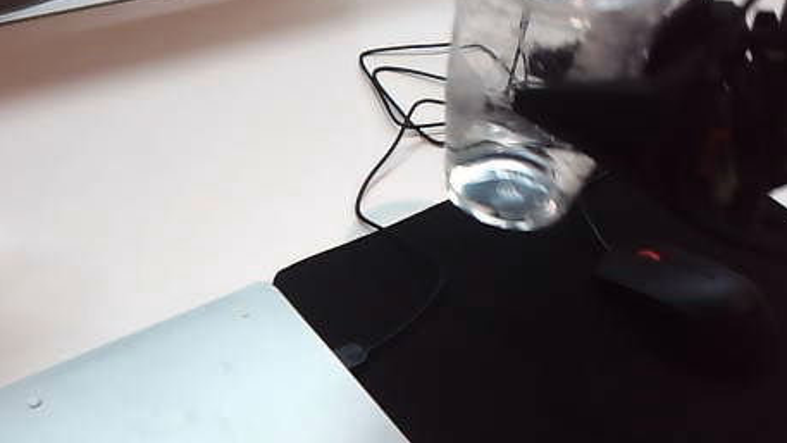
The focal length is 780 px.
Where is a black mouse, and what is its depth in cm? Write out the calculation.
Location: (694, 304)
Opposite edges: (667, 348), (711, 260)
Size in the image = √((711 - 667)² + (348 - 260)²) = 98 px
Actual size ≈ 6.1 cm
Depth = focal length × actual size / size in the image = 780 × 6.1 / 98 = 48.6 cm
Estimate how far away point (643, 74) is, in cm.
31.7
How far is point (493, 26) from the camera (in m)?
0.310
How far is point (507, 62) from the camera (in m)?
0.318
